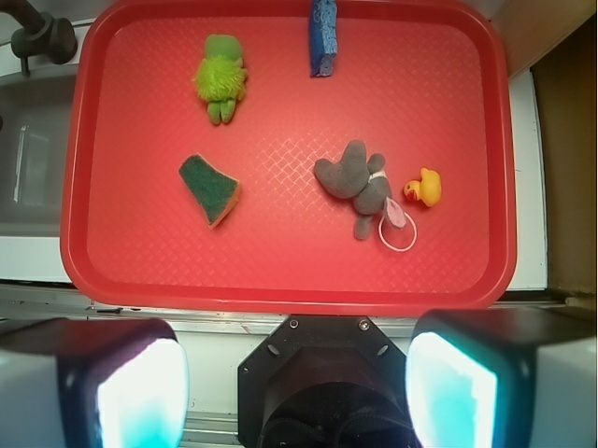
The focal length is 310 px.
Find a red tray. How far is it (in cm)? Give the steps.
Location: (281, 280)
Edges: (68, 158), (511, 158)
Apparent size = 511 - 68 = 443 px
Real size: about 41.3 cm
Distance = focal length * real size / apparent size = 310 * 41.3 / 443 = 28.9 cm
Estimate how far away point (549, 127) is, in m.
0.276
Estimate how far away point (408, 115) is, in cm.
29.0
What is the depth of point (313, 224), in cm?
28.6
